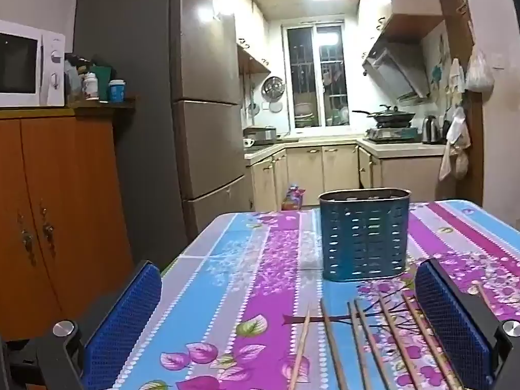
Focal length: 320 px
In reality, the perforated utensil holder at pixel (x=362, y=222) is 14.2 centimeters wide.
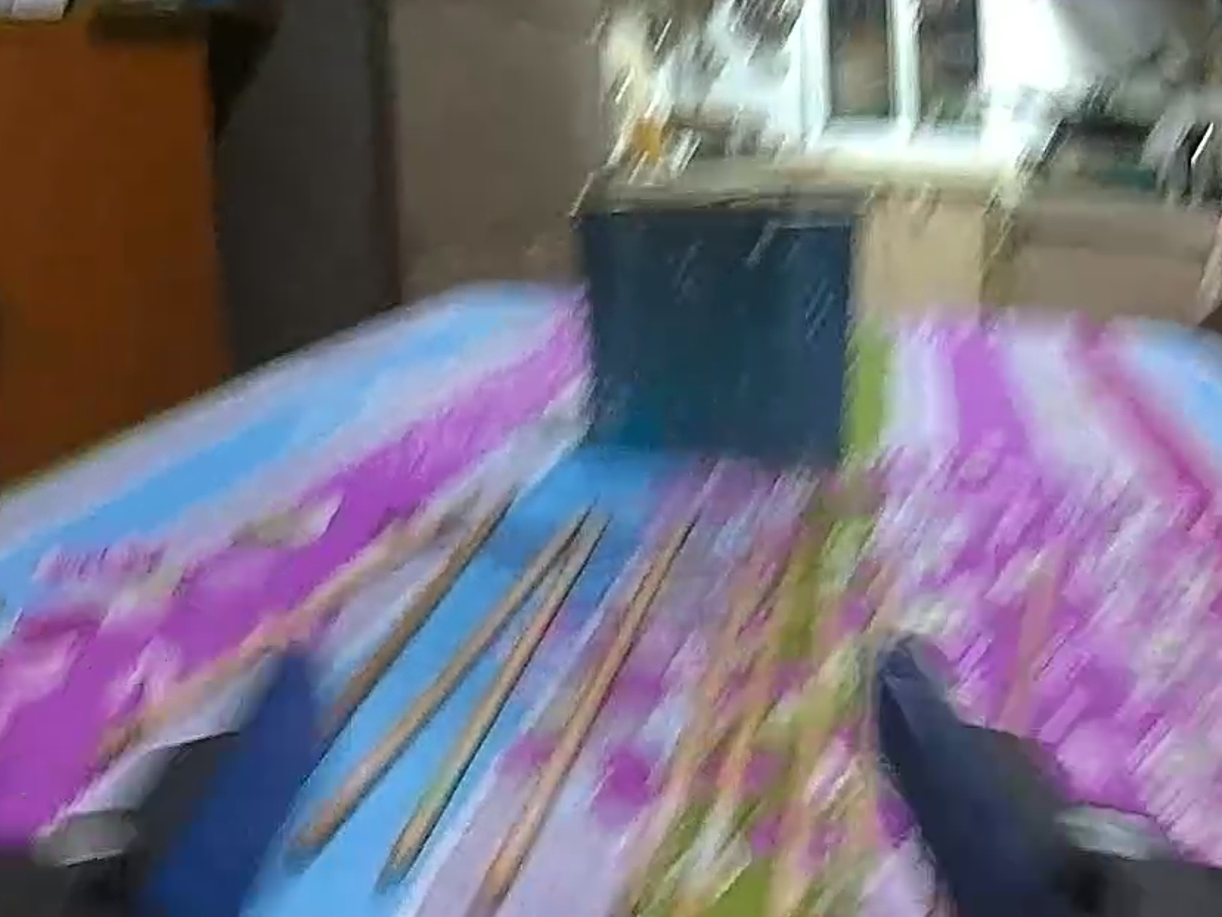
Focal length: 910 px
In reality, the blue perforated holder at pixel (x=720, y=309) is 13.3 centimeters wide.
